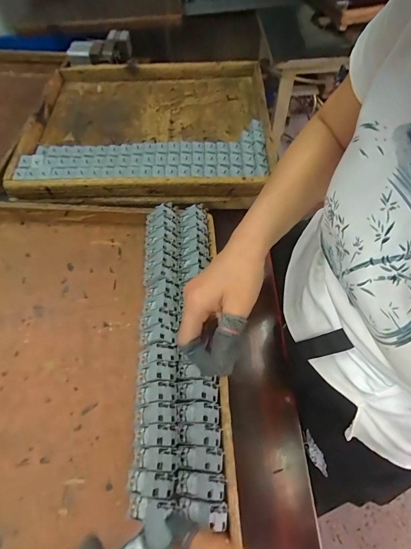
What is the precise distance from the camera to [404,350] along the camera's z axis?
0.222 m

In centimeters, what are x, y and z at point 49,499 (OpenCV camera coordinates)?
(-17.9, 25.7, 34.6)

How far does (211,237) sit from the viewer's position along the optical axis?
52.6 cm

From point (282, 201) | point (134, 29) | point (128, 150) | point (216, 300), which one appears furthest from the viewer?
point (134, 29)

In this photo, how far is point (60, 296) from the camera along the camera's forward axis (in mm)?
474

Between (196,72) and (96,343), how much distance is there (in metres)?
0.679

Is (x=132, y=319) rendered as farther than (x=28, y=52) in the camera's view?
No

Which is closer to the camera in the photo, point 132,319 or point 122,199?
point 132,319

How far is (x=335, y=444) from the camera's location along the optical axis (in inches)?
15.26

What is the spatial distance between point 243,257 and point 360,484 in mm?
344

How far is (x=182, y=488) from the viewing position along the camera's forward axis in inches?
13.68

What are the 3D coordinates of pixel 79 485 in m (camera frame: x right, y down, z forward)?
(-0.148, 0.249, 0.357)

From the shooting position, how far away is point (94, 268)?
0.504 metres

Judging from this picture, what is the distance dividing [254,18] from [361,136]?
3.484ft

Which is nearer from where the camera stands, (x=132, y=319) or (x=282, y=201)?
(x=282, y=201)

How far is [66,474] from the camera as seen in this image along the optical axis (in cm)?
36.1

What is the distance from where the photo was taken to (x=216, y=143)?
1.938ft

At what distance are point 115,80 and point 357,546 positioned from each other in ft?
4.705

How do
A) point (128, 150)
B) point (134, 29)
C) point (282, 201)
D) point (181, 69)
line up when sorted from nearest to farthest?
point (282, 201)
point (128, 150)
point (181, 69)
point (134, 29)

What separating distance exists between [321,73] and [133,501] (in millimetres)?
1027

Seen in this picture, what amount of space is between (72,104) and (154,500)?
30.77 inches

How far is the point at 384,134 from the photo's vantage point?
0.748ft

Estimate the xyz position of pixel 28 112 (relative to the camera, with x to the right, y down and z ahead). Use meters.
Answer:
(-0.478, -0.437, 0.826)
